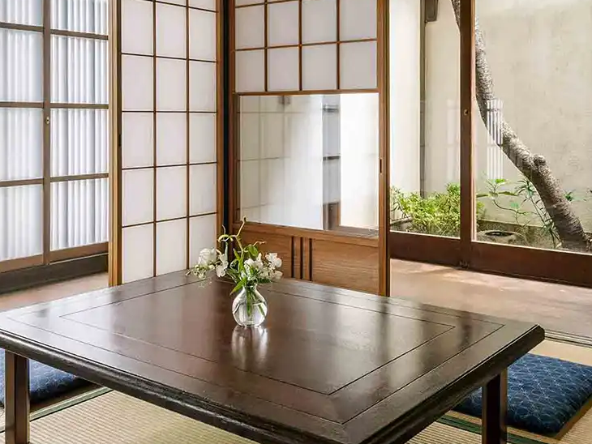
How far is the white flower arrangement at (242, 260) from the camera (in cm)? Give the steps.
Opposite edges: (204, 248), (271, 282)
Actual size ≈ 25.1 cm
Size in the image = √((271 - 204)² + (282 - 248)²) = 75 px
Focal length ≈ 760 px
Distance = focal length · actual size / size in the image = 760 · 25.1 / 75 = 254.3 cm
